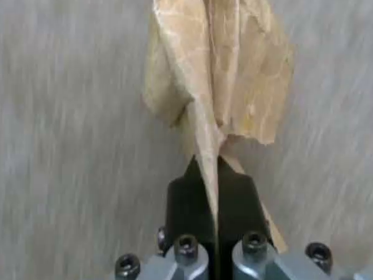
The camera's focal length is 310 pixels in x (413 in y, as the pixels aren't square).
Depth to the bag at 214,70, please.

approximately 128 millimetres

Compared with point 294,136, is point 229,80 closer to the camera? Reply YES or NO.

YES

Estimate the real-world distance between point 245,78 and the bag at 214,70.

approximately 18 millimetres

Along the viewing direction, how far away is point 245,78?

approximately 138 millimetres

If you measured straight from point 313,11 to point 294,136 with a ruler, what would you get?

approximately 100 millimetres

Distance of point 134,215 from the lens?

approximately 178 millimetres

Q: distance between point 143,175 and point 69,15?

approximately 102 millimetres

